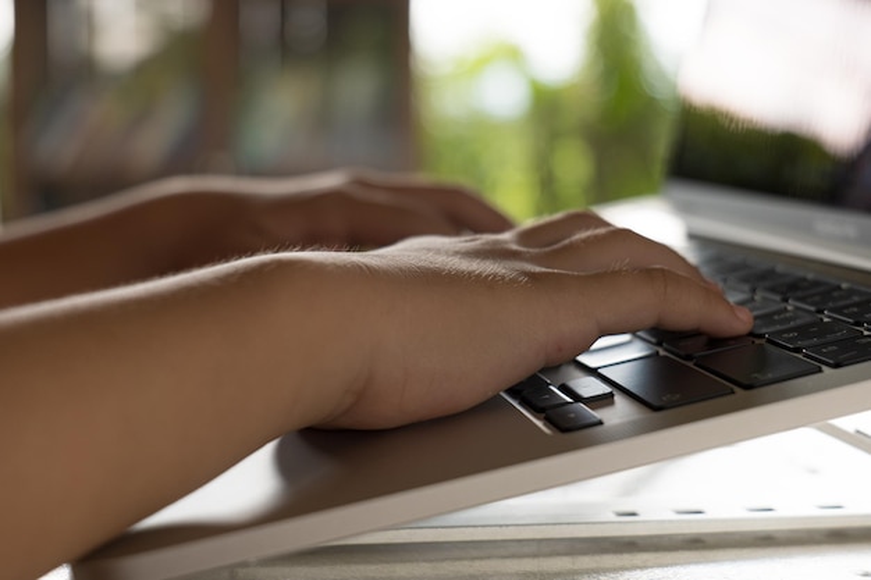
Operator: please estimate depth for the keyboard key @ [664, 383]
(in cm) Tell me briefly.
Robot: 31.3 centimetres, roughly.
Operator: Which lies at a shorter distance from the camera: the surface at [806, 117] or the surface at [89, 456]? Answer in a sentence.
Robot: It's the surface at [89, 456].
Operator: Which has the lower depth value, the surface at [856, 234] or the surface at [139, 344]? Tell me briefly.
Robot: Should be the surface at [139, 344].
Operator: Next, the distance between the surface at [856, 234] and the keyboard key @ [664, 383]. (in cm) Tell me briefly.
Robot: Just about 13.4 centimetres.
